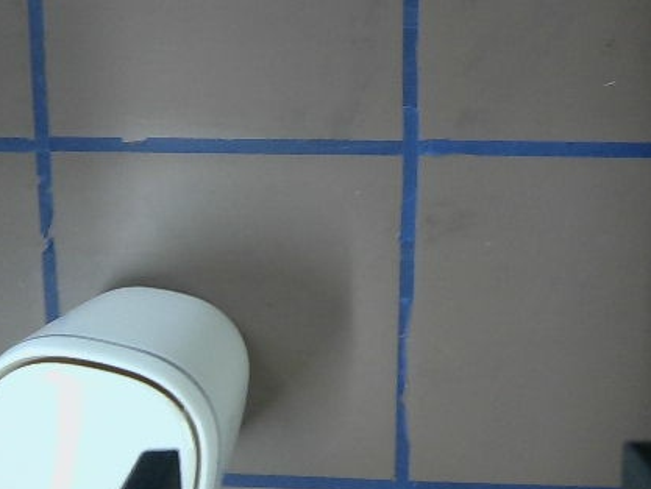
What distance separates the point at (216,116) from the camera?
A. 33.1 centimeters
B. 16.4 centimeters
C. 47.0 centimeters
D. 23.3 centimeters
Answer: C
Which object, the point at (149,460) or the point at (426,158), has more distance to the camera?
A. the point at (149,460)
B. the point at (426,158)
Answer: B
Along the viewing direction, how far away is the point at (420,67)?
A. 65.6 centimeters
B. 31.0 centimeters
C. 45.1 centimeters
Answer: C
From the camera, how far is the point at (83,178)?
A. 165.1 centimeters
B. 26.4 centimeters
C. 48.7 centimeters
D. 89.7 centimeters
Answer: C
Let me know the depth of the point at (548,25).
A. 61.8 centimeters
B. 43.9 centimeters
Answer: B
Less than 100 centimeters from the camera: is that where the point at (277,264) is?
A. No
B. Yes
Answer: B
